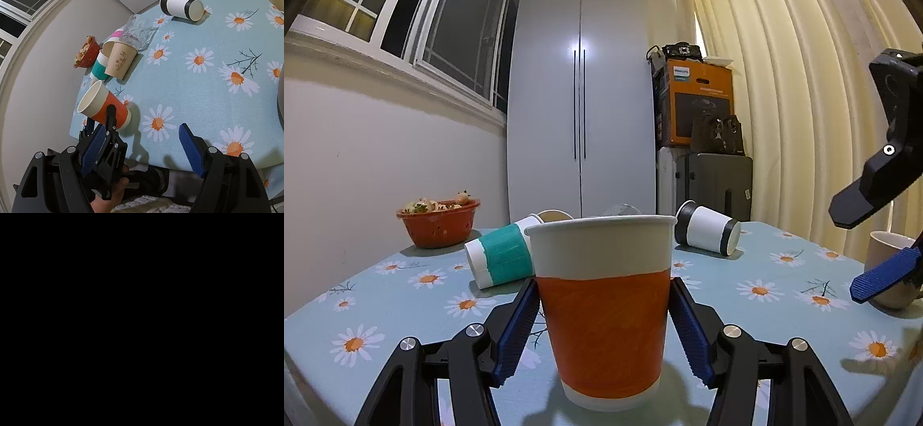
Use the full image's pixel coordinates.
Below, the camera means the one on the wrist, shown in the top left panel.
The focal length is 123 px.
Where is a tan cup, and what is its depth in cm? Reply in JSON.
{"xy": [121, 60], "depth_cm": 28.4}
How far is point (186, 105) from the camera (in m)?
0.18
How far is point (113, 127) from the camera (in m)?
0.18
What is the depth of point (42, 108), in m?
0.58
